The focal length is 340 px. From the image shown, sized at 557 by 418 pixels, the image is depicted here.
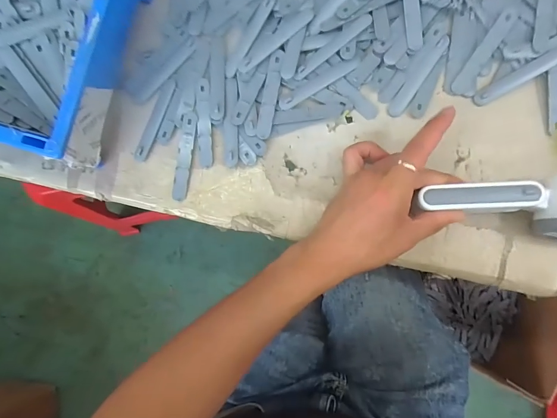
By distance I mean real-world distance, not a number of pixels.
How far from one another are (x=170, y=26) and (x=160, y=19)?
0.014m

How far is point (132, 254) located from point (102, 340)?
0.279 m

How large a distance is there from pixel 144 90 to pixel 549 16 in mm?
421

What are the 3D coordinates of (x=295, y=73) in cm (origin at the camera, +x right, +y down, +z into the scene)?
(1.8, -14.0, 34.8)

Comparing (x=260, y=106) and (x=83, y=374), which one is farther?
(x=83, y=374)

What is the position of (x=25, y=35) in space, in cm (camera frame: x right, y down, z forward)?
(-23.0, -15.7, 30.5)

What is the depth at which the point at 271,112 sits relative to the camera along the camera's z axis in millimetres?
349

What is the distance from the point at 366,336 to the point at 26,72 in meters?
0.461

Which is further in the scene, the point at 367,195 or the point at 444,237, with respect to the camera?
the point at 444,237

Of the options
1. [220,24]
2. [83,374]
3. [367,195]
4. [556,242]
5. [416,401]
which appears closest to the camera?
[367,195]

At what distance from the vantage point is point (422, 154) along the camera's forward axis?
27.6cm

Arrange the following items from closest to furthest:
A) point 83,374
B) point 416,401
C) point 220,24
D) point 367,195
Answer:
point 367,195, point 220,24, point 416,401, point 83,374

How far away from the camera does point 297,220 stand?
0.350m

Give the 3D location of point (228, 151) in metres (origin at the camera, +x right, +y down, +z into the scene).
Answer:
(-0.052, -0.060, 0.350)

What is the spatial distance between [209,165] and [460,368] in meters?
0.386

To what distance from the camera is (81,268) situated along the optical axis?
1.068m

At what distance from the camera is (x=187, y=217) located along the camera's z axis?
35.4 centimetres

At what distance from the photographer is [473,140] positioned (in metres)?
0.340

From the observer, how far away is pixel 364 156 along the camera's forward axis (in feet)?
1.068

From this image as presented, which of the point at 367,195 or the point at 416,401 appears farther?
the point at 416,401

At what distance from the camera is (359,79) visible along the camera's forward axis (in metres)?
0.348

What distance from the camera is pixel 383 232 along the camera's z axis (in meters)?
0.281

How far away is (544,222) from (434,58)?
19.1cm
